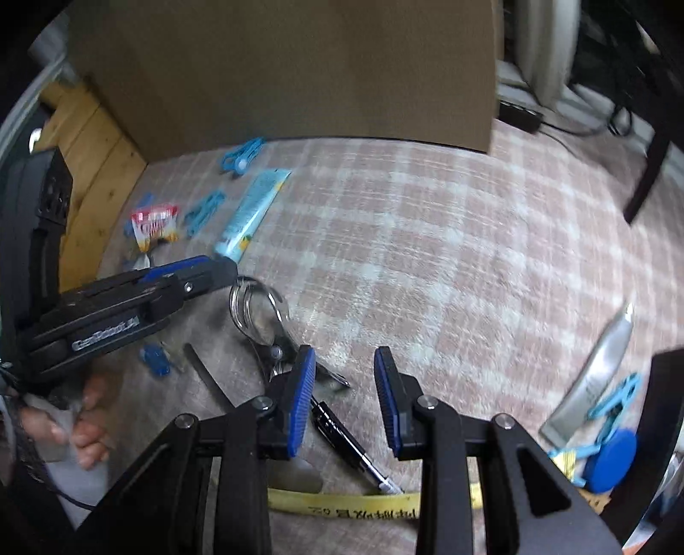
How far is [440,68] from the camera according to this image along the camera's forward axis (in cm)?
12.6

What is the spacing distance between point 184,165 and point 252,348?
0.299 metres

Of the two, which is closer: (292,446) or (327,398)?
(292,446)

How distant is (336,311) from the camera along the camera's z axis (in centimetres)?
17.1

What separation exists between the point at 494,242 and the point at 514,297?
3.9 cm

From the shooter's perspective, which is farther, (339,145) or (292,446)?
(339,145)

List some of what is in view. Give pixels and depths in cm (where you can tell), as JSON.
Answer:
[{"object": "yellow tape", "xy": [342, 505]}, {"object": "pen", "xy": [354, 444], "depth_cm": 13.8}]

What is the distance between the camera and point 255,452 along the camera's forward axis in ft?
0.189

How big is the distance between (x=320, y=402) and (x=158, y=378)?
6.95 inches

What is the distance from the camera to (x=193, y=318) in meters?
0.207

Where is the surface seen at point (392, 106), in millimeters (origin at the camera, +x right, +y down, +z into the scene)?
(39, -141, 171)

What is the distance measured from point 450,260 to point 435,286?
20 millimetres

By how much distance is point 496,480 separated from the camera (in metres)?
0.049

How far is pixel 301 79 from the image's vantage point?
17.0 centimetres

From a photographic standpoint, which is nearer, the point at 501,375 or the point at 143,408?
the point at 501,375

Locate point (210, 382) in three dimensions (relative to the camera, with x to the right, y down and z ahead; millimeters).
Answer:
(-107, 78, 183)

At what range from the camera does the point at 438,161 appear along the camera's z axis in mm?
183

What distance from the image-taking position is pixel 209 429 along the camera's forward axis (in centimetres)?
6.8
